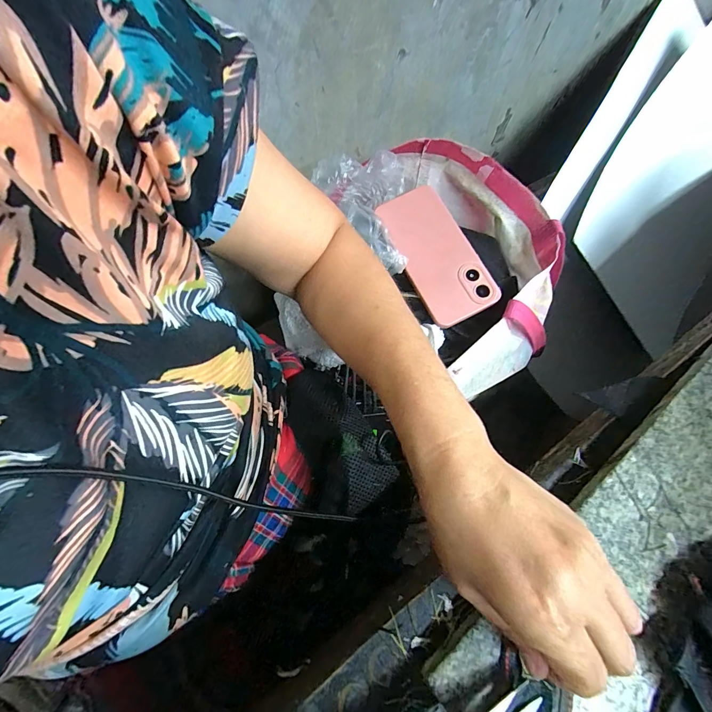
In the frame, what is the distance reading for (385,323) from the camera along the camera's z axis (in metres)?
0.25

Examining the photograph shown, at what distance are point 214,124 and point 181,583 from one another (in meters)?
0.31

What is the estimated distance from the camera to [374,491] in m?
0.35

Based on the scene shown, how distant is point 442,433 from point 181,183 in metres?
0.18

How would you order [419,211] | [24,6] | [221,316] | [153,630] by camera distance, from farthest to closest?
[419,211] > [153,630] > [221,316] > [24,6]

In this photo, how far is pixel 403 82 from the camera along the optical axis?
0.50 metres

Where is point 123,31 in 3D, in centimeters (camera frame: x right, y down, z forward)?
(-8.9, -12.4, 13.6)

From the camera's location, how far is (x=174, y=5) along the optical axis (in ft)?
0.49

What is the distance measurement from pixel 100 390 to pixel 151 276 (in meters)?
0.06

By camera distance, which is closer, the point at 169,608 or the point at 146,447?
the point at 146,447

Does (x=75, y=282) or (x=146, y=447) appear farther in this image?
(x=146, y=447)

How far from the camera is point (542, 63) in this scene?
2.007 feet

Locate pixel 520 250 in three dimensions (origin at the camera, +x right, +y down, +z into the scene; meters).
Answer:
(0.199, -0.127, 0.429)

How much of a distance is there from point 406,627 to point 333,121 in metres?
0.56

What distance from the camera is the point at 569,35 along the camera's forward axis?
59.5 centimetres

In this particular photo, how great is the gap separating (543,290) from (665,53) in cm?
52.6

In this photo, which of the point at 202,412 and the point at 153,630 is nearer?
the point at 202,412

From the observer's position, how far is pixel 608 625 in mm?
162

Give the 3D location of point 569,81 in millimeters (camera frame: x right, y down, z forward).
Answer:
(406, -521, 674)

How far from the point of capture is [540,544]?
0.17 metres

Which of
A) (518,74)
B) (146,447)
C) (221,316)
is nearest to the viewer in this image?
(146,447)

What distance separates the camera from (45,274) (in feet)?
0.46

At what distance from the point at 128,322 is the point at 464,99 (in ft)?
2.09
